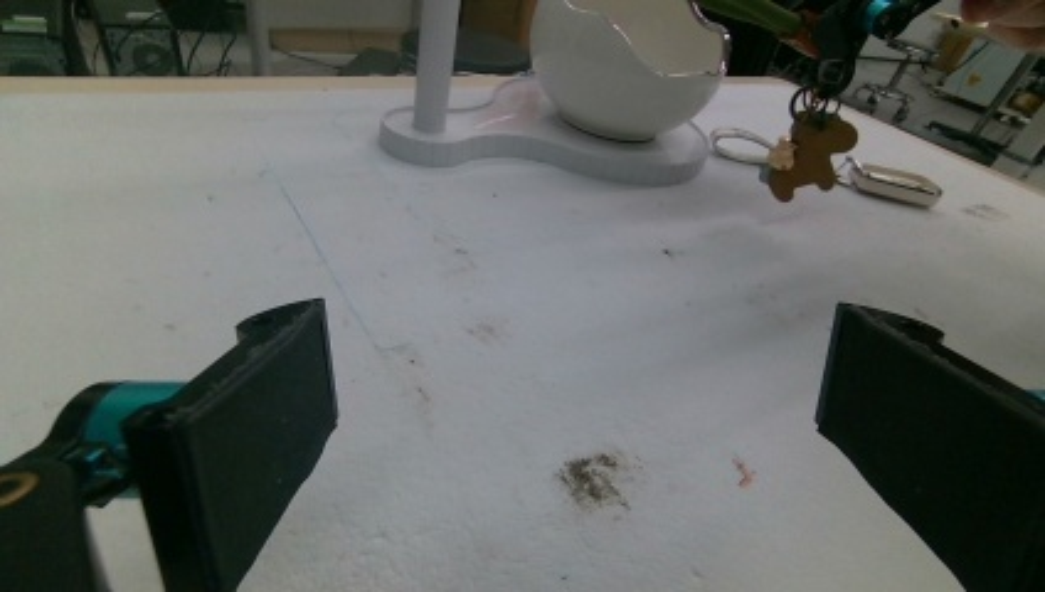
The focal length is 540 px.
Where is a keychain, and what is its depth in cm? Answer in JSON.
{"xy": [817, 149], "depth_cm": 30.4}
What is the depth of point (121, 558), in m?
0.122
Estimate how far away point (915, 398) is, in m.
0.072
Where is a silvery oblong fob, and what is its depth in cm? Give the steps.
Pixel: (890, 186)
Opposite edges: (847, 171), (939, 197)
Apparent size = √((939 - 847)² + (197 - 171)²) = 96 px
True size ≈ 7.1 cm
Distance from the camera = focal length × true size / apparent size = 540 × 7.1 / 96 = 39.9 cm
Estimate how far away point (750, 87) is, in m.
0.636
